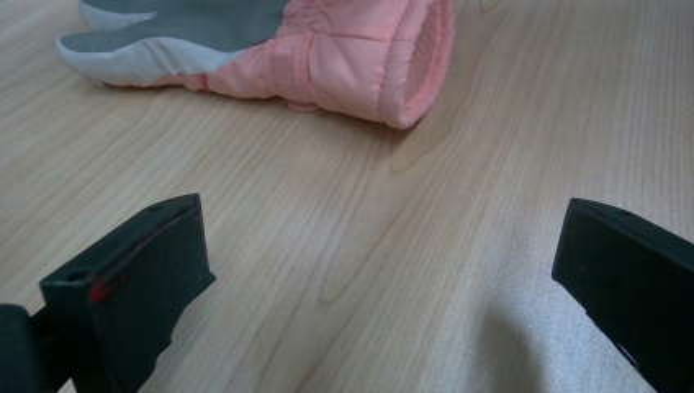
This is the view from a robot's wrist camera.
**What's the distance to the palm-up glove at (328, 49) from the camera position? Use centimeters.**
13.7cm

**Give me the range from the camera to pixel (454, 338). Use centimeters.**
10.6cm

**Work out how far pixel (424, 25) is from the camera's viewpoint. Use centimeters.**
14.1cm

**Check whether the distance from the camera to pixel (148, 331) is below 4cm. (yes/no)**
no

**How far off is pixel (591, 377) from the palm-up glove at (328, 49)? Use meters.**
0.136m

